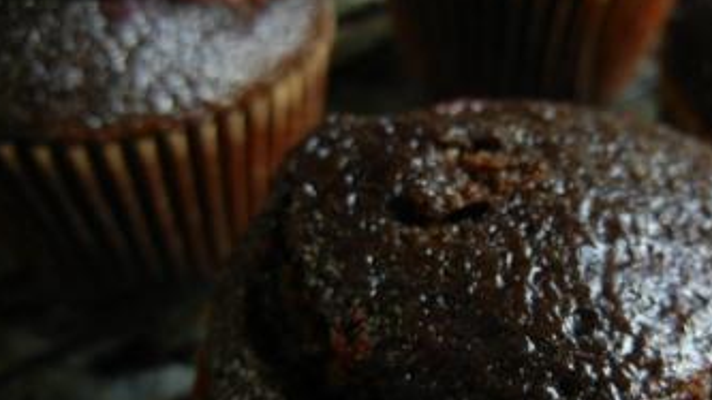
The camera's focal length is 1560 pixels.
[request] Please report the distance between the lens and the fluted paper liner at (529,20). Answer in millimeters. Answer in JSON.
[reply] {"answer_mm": 343}
